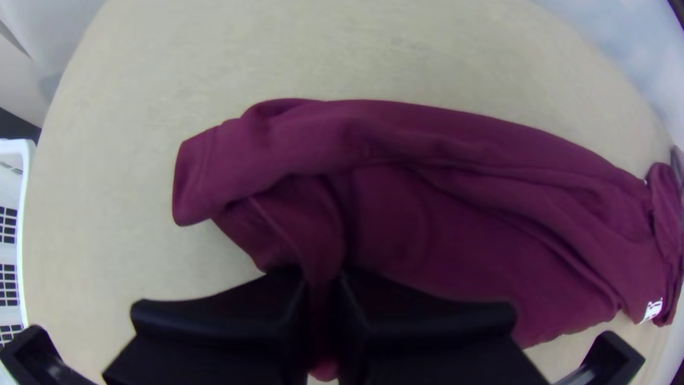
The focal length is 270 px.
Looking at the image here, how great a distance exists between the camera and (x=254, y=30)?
138 mm

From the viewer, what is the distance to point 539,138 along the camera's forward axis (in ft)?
0.424

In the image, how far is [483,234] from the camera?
116mm

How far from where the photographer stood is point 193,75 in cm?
13.0

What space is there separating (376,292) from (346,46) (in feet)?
0.441

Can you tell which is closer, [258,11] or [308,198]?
[308,198]

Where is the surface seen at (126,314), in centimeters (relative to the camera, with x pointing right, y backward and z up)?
(-12.4, -10.3, -7.1)

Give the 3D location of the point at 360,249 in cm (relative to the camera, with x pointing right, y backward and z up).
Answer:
(0.7, -10.6, -2.3)

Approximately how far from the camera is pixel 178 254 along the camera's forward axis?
112mm

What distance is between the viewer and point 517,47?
0.504ft

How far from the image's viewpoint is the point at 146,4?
0.141 metres

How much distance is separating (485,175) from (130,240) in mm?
191

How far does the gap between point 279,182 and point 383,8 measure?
14.2 cm

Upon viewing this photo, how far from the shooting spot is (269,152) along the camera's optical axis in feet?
0.304

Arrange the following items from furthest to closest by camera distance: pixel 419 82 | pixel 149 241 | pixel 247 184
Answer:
pixel 419 82, pixel 149 241, pixel 247 184

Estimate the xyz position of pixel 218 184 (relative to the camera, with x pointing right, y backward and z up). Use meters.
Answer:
(-0.046, -0.091, 0.003)

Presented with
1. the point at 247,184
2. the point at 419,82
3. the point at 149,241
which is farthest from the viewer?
the point at 419,82

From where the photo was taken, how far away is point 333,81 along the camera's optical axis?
5.27 inches

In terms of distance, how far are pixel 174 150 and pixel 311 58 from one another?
0.302 feet

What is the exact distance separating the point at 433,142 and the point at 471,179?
27 millimetres

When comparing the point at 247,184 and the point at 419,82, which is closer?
the point at 247,184

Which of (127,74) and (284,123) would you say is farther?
(127,74)

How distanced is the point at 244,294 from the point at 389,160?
78 millimetres
